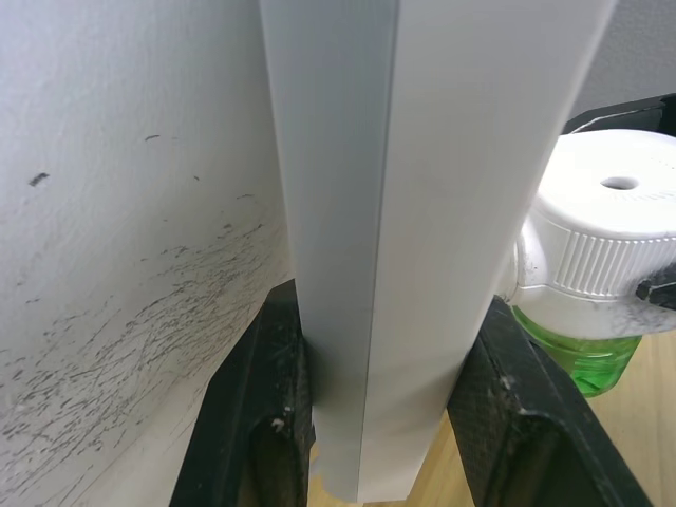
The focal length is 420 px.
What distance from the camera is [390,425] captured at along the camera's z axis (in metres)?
0.079

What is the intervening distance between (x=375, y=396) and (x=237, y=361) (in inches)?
0.97

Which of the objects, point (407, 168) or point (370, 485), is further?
point (370, 485)

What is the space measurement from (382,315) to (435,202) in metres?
0.018

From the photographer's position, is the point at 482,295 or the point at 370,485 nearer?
the point at 482,295

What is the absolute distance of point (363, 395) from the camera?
0.236ft

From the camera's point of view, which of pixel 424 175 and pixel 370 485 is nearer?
pixel 424 175

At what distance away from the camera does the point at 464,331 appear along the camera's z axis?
0.063m

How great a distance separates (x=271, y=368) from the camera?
62 millimetres

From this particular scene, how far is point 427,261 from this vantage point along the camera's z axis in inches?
2.15

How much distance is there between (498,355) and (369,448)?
39 mm

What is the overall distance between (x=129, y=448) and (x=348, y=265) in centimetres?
10.9

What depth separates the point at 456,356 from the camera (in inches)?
2.61

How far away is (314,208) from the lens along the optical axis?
53 mm

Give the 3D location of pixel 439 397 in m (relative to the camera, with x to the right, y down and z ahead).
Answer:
(0.018, 0.026, 0.074)

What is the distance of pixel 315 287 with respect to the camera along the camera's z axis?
5.9 cm

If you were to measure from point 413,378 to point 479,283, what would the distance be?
0.069ft

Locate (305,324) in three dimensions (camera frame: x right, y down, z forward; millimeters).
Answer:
(-5, 12, 65)

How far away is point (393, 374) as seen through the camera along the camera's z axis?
0.222 feet

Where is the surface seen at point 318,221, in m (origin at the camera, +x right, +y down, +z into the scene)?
(-0.002, -0.003, 0.054)

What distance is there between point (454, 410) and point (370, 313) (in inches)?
1.18
